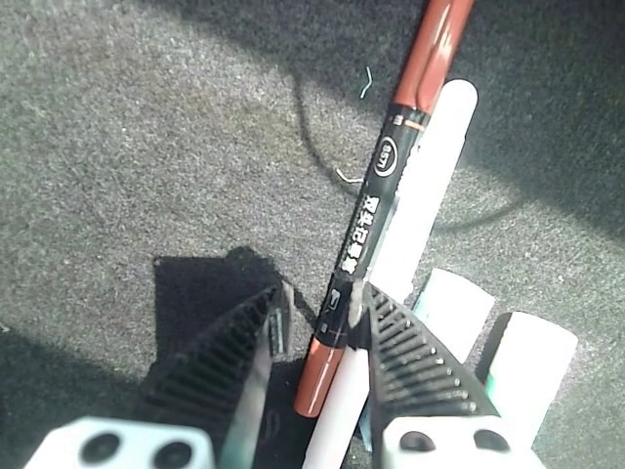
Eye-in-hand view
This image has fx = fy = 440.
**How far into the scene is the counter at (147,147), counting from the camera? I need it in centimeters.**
Approx. 13.0 centimeters

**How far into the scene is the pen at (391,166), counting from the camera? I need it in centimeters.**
Approx. 13.5 centimeters

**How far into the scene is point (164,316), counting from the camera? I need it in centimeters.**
Approx. 13.9 centimeters

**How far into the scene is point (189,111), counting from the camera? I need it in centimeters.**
Approx. 12.9 centimeters

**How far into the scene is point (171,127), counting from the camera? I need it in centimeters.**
Approx. 12.9 centimeters

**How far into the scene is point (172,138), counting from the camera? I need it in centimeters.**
Approx. 13.0 centimeters

